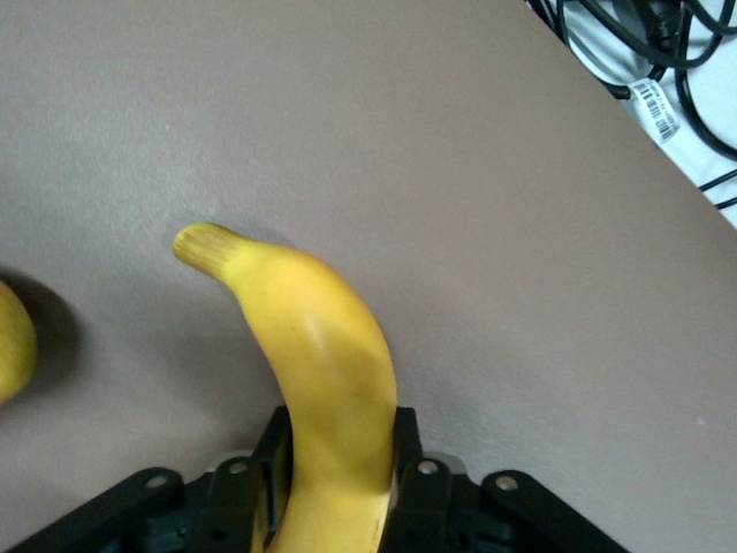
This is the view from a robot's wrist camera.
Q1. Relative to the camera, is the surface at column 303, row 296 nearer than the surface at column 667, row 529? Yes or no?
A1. Yes

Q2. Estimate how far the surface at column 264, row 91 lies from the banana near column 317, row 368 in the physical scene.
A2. Approximately 11.2 cm

